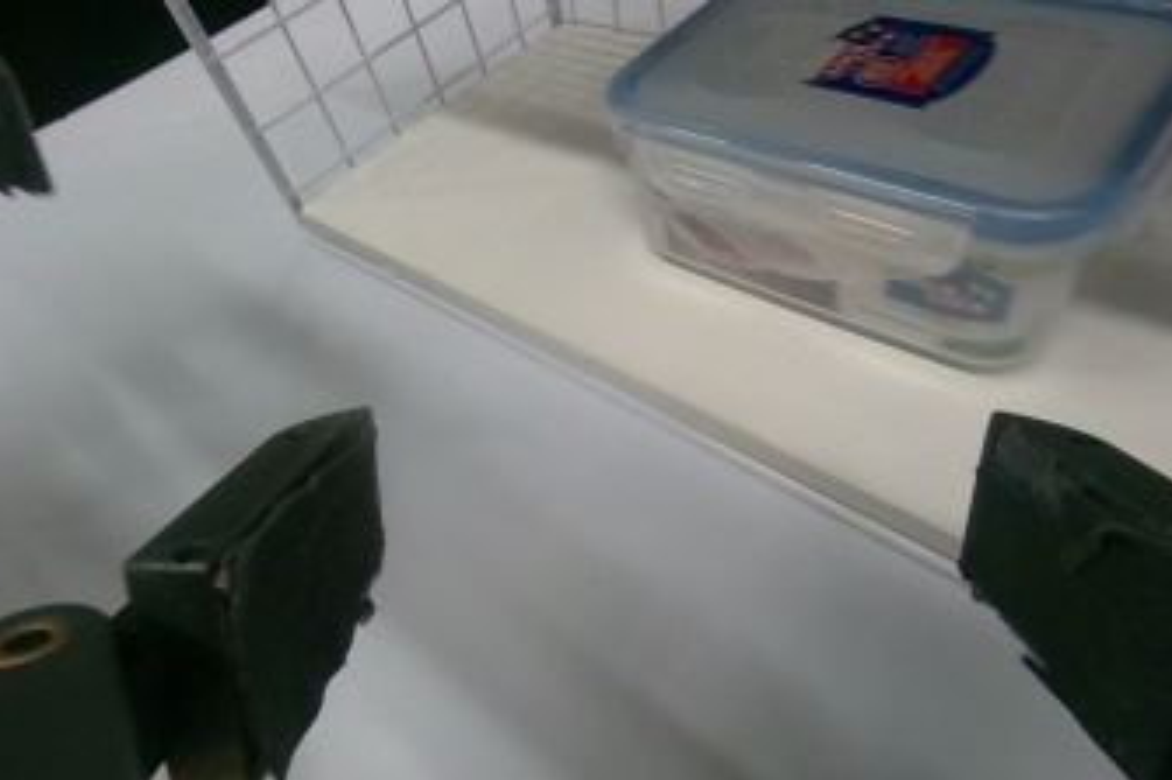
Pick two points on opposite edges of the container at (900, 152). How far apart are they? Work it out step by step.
Real size ≈ 11.3 cm
Edges: (641, 183), (1170, 183)
Apparent size = 1170 - 641 = 529 px
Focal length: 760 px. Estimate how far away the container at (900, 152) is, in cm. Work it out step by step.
Depth = focal length × real size / apparent size = 760 × 11.3 / 529 = 16.2 cm
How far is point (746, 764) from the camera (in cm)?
14.9
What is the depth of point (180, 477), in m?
0.228
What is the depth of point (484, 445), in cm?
21.4
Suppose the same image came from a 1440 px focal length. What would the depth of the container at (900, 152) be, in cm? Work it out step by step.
Depth = focal length × real size / apparent size = 1440 × 11.3 / 529 = 30.8 cm
